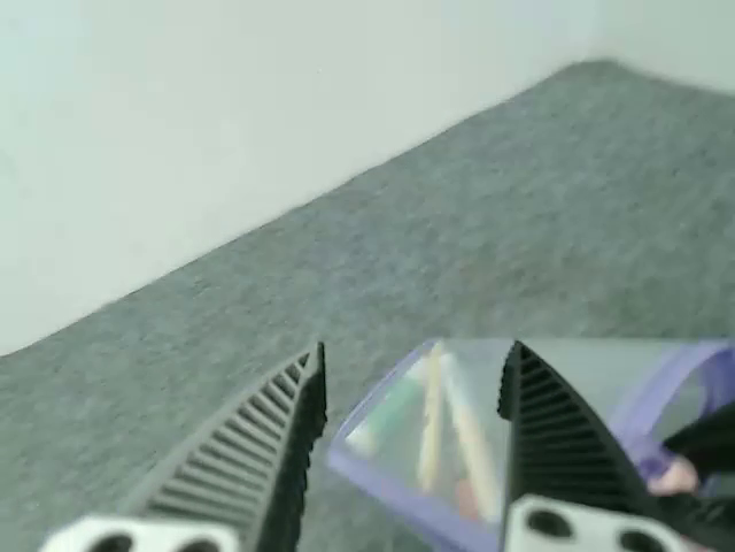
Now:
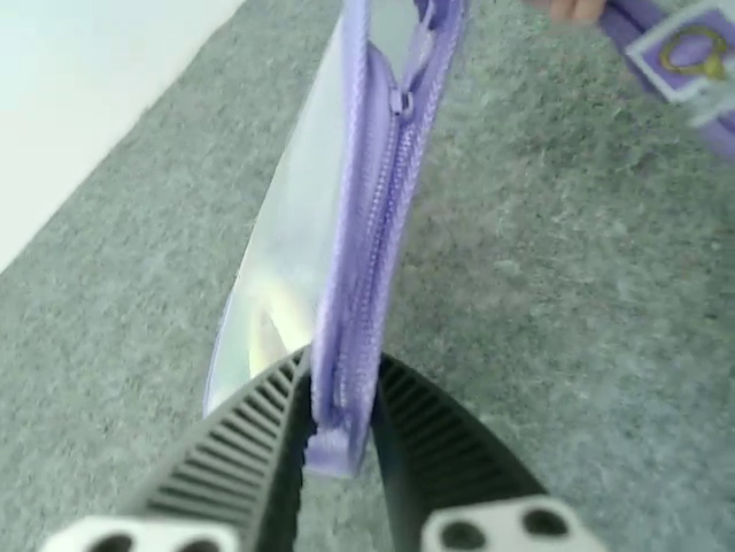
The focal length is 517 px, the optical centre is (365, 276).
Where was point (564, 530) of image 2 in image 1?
on the gripper
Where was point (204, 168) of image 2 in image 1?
[320, 284]
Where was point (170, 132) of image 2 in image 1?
[299, 241]
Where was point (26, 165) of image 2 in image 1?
[181, 226]
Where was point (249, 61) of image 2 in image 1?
[380, 210]
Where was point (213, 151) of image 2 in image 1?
[331, 272]
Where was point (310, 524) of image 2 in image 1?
out of view
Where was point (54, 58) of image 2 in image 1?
[239, 158]
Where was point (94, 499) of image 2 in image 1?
hidden
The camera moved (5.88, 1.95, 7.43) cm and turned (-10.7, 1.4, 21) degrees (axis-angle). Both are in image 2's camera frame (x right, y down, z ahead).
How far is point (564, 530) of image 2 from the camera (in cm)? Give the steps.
In image 1: it moves with the camera, so can't triangulate
Estimated depth ≈ 7.3 cm
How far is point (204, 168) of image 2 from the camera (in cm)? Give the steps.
In image 1: (320, 284)
Lens distortion: small
Corrected for the turn = (320, 284) rotated by (10.7, -1.4, -21) degrees = (295, 207)
Parallax in x = 295 - 204 = 91 px
Pixels from centre = 295 - 365 = -70 px
Depth = (focal length * move right - pixels from centre * move ahead) / parallax = (517 * 5.88 - (-70) * 7.43) / 91 = (3039.96 - (-520.1)) / 91 = 3560.06 / 91 = 39.1 cm
